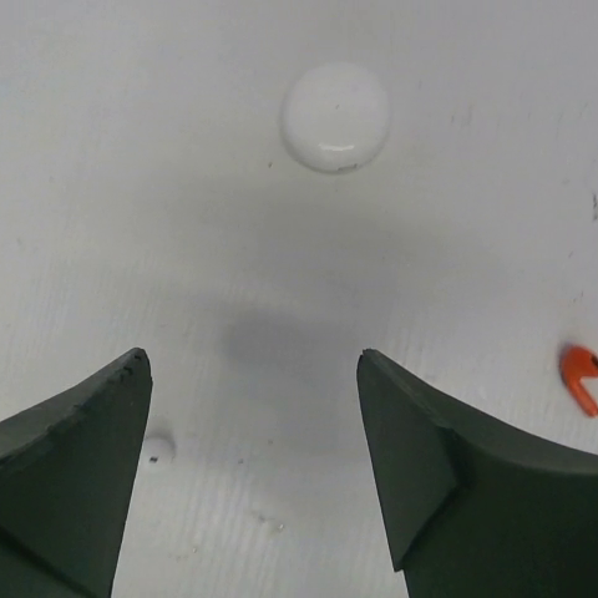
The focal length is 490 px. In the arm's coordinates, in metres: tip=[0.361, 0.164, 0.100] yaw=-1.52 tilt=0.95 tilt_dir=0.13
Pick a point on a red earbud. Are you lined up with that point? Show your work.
Red earbud: at (579, 364)
Where the gripper would land if lowered vertically: (275, 350)
Error right in the picture ≈ 0.132 m
Error up in the picture ≈ -0.005 m
Picture right, in the arm's axes = (cos(yaw), sin(yaw)) = (cos(-1.52), sin(-1.52)) = (0.051, -0.999)
Picture up, in the arm's axes = (-sin(yaw), cos(yaw)) = (0.999, 0.051)
Move = error right * picture right + error up * picture up = 0.132 * (0.051, -0.999) + (-0.005) * (0.999, 0.051) = (0.002, -0.132) m
Target = tip + move = (0.361, 0.164) + (0.002, -0.132) = (0.363, 0.032) m
Distance to move = sqrt(0.002^2 + (-0.132)^2) = 0.132 m
Lined up (within 0.02 m)? 0.132 >= 0.02, so no
